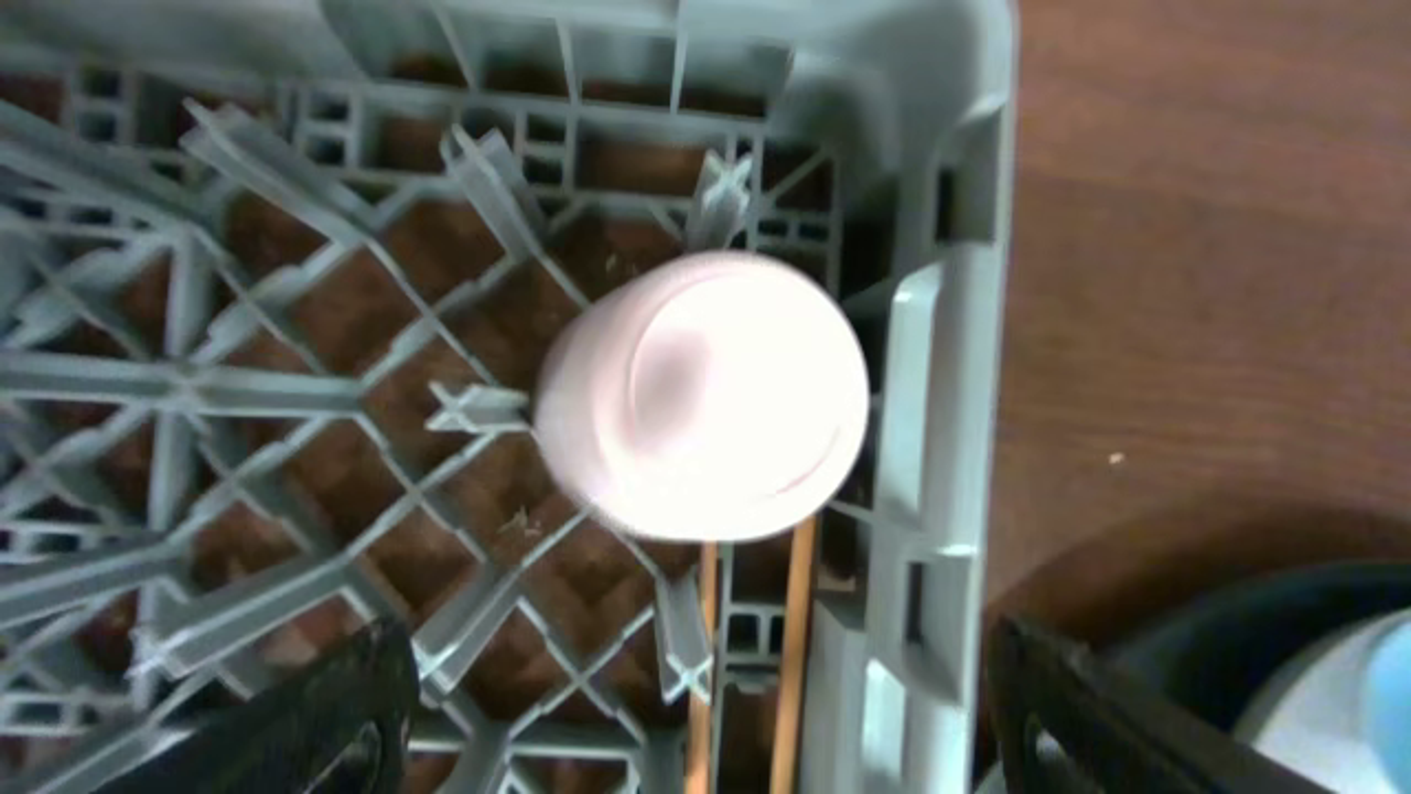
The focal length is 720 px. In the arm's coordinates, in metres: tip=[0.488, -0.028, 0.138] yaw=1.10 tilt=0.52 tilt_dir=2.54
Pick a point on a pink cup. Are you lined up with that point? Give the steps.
Pink cup: at (706, 398)
Going straight down, the gripper lands at: (671, 524)
Gap right in the picture ≈ 0.004 m
Gap up in the picture ≈ 0.037 m
Picture right, in the arm's axes = (cos(yaw), sin(yaw)) = (cos(1.10), sin(1.10)) = (0.454, 0.891)
Picture up, in the arm's axes = (-sin(yaw), cos(yaw)) = (-0.891, 0.454)
Move = gap right * picture right + gap up * picture up = 0.004 * (0.454, 0.891) + 0.037 * (-0.891, 0.454) = (-0.031, 0.020) m
Goal = tip + move = (0.488, -0.028) + (-0.031, 0.020) = (0.457, -0.008) m
Distance to move = sqrt((-0.031)^2 + 0.020^2) = 0.037 m
Lined up (within 0.02 m)? 0.037 >= 0.02, so no
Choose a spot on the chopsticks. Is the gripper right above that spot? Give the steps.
Chopsticks: at (792, 667)
Going straight down, the gripper lands at: (671, 524)
Gap right in the picture ≈ 0.037 m
Gap up in the picture ≈ -0.041 m
Picture right, in the arm's axes = (cos(yaw), sin(yaw)) = (cos(1.10), sin(1.10)) = (0.454, 0.891)
Picture up, in the arm's axes = (-sin(yaw), cos(yaw)) = (-0.891, 0.454)
Move = gap right * picture right + gap up * picture up = 0.037 * (0.454, 0.891) + (-0.041) * (-0.891, 0.454) = (0.053, 0.014) m
Goal = tip + move = (0.488, -0.028) + (0.053, 0.014) = (0.541, -0.014) m
Distance to move = sqrt(0.053^2 + 0.014^2) = 0.055 m
Lined up (within 0.02 m)? 0.055 >= 0.02, so no
